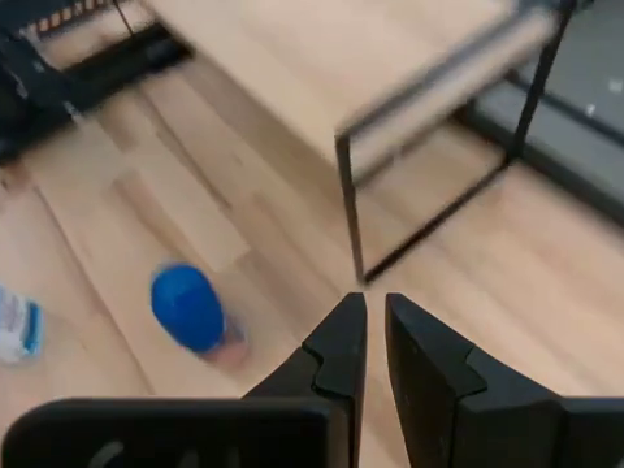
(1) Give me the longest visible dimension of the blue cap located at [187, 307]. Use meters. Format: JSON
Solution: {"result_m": 0.063}
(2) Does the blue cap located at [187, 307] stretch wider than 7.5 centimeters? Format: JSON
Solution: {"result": false}
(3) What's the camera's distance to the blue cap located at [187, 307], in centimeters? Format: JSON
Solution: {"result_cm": 27.1}
